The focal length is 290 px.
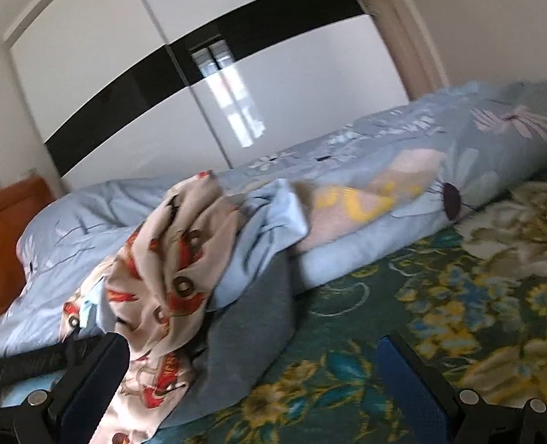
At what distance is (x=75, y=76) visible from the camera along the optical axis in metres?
1.311

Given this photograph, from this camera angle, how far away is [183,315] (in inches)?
9.96

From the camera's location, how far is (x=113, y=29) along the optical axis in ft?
4.003

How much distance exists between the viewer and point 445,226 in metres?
0.290

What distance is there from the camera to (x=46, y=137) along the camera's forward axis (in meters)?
1.445

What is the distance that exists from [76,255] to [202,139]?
95.3cm

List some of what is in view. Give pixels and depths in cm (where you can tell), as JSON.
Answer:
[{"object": "grey cloth", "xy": [254, 333], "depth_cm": 24.1}, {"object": "black band", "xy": [206, 68]}, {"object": "cream garment", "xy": [166, 265], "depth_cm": 27.0}]

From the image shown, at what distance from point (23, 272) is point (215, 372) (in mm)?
1291

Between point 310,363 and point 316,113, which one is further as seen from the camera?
point 316,113

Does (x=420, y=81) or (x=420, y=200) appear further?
(x=420, y=81)

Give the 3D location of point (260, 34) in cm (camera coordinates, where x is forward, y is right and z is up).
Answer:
(125.7, -4.5, 95.4)

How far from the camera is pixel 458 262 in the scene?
23.8 centimetres

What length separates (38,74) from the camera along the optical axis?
50.51 inches

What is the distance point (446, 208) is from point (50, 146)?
208.8 centimetres

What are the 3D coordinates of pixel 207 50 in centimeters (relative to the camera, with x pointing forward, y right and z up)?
(129.0, -31.7, 89.5)

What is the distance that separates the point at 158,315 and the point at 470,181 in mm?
385

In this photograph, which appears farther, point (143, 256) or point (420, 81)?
point (420, 81)

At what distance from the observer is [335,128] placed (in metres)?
1.421
